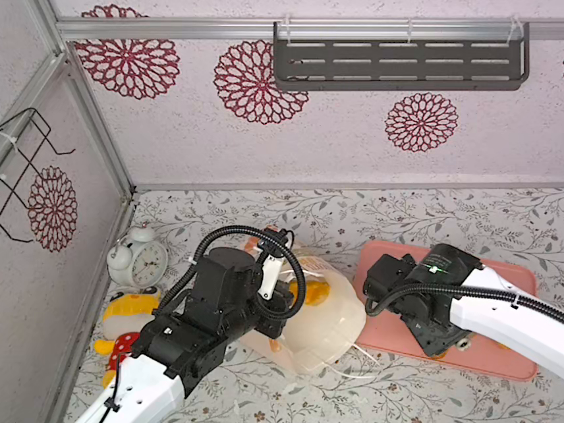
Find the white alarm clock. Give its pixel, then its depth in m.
(141, 261), 0.999 m
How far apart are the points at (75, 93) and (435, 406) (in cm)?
96.0
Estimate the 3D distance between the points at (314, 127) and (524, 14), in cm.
49.7
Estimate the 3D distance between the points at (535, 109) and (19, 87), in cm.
104.8
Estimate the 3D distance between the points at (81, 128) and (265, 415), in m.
0.74
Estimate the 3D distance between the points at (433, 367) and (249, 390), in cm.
34.9
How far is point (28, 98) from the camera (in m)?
0.87
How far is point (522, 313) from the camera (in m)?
0.51
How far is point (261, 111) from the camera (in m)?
1.12
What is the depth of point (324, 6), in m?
0.93
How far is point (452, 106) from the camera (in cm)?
111.7
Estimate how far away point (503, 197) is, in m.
1.23
